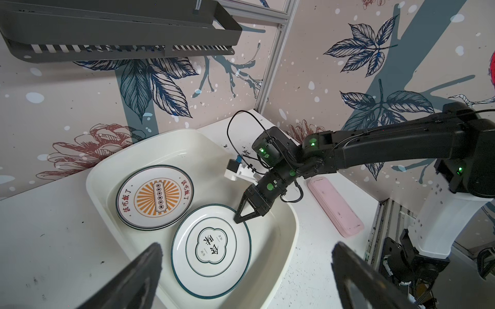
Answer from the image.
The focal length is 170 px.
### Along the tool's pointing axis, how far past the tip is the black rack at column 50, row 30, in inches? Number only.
7.9

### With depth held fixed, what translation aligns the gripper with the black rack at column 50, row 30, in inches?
9.6 to the left / 4.6 up

